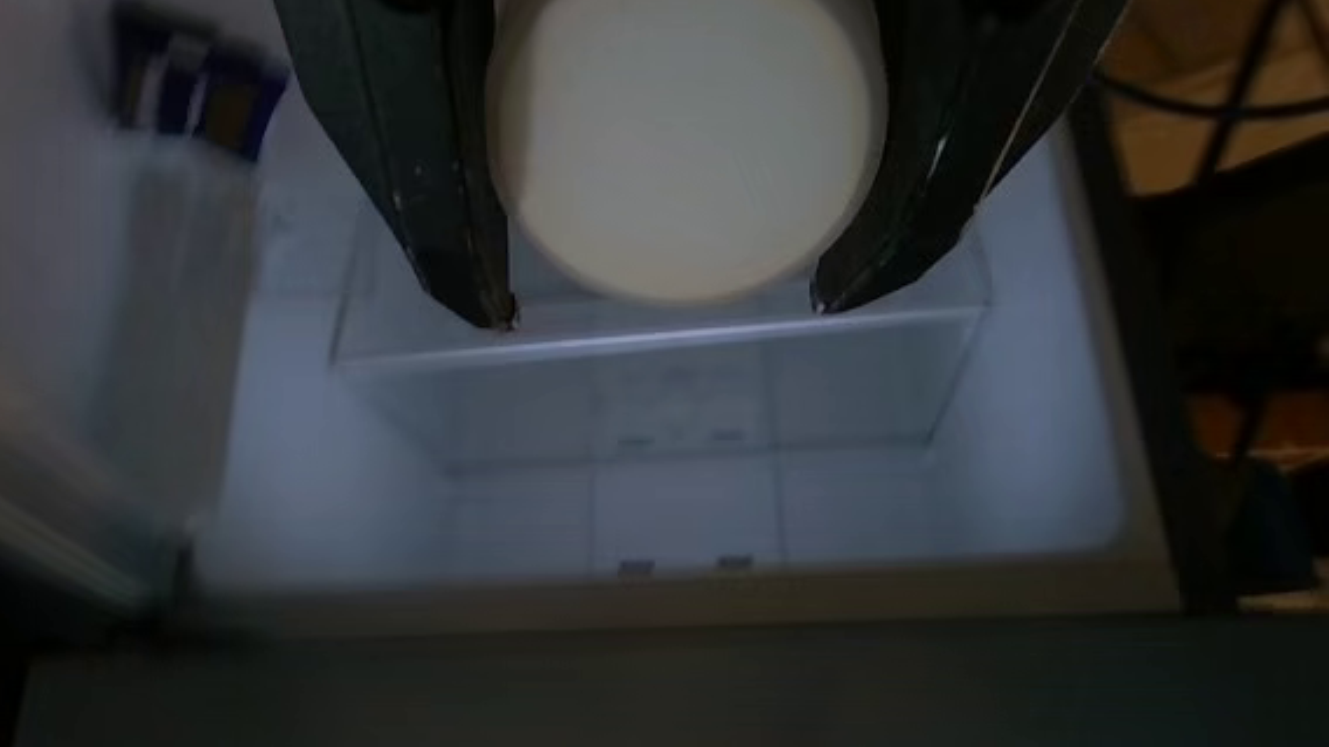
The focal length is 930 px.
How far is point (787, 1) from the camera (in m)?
0.073
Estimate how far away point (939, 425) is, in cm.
61.7
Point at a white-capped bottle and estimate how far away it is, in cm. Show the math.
Pixel: (686, 83)
Opposite edges: (487, 78), (883, 78)
Span in pixels = 883 - 487 = 396 px
Actual span ~ 3.3 cm
Distance = focal length * actual span / span in pixels = 930 * 3.3 / 396 = 7.8 cm
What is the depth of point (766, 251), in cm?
8.6
